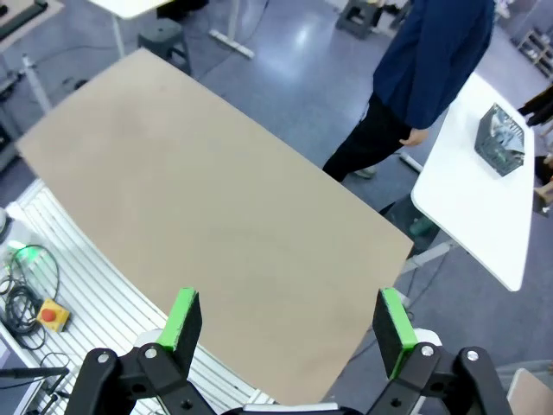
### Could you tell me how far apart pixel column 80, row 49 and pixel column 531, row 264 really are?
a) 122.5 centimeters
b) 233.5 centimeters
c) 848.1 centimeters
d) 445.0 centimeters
d)

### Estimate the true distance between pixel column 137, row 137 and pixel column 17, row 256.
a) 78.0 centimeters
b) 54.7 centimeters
b)

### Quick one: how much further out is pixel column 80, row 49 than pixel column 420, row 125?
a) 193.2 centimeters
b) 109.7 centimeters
b)

